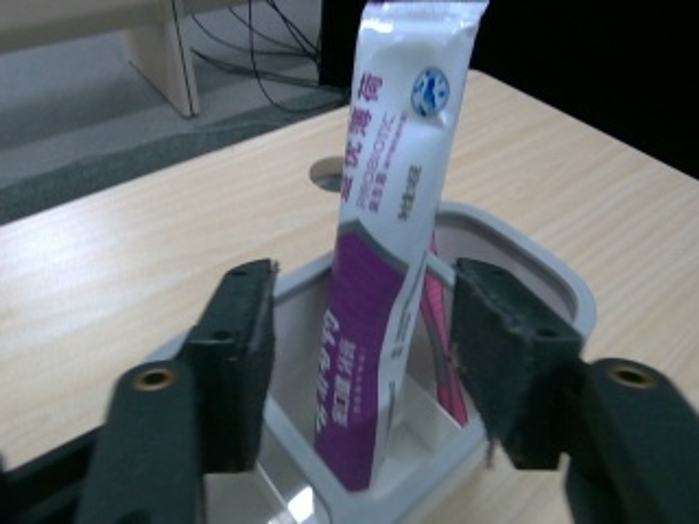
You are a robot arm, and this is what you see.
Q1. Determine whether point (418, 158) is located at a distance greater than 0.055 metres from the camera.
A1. Yes.

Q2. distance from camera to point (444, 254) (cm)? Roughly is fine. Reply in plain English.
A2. The distance between the lens and point (444, 254) is 19 centimetres.

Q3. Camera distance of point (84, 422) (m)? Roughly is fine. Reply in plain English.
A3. From the viewpoint of this photo, point (84, 422) is 0.23 metres away.

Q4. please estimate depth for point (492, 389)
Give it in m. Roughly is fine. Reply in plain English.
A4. Point (492, 389) lies at roughly 0.08 metres from the camera.

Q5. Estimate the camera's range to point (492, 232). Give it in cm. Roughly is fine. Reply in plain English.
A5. The distance between the lens and point (492, 232) is 18 centimetres.

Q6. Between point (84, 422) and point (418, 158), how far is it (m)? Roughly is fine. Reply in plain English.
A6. A straight line from point (418, 158) to point (84, 422) would be 0.21 metres long.

